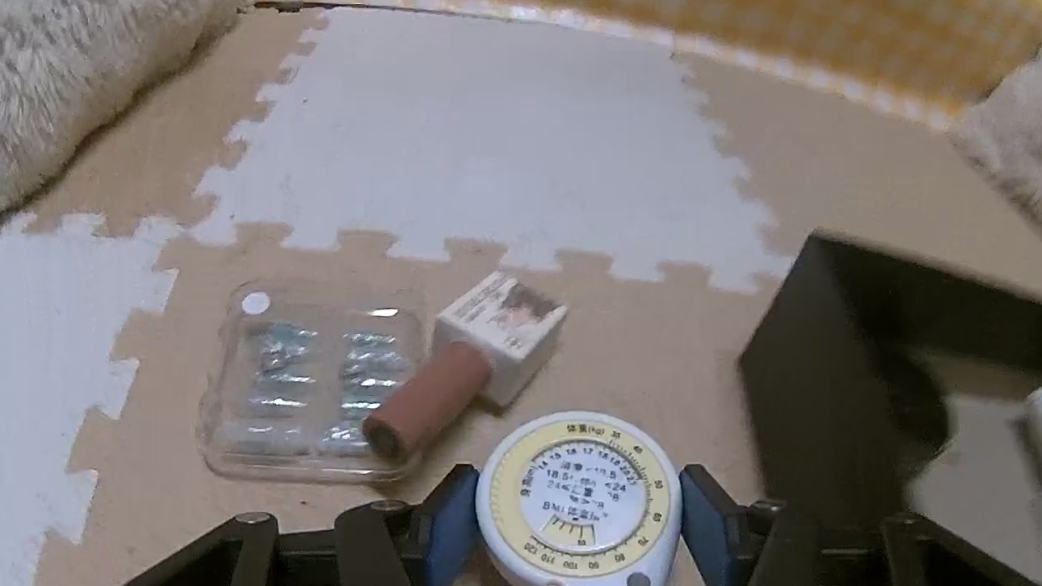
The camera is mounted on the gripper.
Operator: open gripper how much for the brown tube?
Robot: Somewhere near 0.017 m.
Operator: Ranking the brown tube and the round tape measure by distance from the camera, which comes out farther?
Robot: The more distant is the brown tube.
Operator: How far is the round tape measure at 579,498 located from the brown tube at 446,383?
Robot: roughly 0.055 m
